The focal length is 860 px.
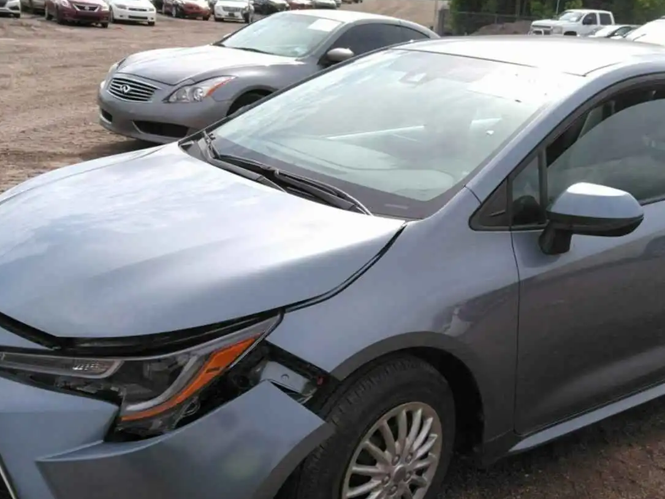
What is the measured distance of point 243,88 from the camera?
8335 mm

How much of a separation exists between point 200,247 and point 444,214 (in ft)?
2.64

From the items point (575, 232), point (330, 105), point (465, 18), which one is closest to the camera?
point (575, 232)

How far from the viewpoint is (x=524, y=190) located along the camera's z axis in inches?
119

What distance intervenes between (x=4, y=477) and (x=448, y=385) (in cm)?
136

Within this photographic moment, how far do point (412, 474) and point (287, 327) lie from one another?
75 centimetres

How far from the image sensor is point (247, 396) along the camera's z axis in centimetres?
237

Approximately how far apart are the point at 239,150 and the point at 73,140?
21.3 ft

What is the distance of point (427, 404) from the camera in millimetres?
2765

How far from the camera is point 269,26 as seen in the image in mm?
10004

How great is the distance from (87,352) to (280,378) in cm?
52

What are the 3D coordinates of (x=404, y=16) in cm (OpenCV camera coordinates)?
(429, -1360, 5141)

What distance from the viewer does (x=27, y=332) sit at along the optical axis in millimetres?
2412

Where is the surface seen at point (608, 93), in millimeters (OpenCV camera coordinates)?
(1081, -608, 3325)

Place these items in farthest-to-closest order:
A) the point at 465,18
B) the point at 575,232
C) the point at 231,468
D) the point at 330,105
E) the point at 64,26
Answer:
1. the point at 465,18
2. the point at 64,26
3. the point at 330,105
4. the point at 575,232
5. the point at 231,468

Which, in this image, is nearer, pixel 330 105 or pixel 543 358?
pixel 543 358

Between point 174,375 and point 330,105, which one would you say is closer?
point 174,375

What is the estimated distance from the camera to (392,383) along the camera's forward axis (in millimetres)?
2621

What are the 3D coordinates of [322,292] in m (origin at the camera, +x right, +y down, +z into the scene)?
(-0.03, 0.13, 2.52)

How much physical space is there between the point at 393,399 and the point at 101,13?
96.0 feet

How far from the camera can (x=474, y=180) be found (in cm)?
296

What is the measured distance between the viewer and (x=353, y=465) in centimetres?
262

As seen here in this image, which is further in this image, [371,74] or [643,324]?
[371,74]
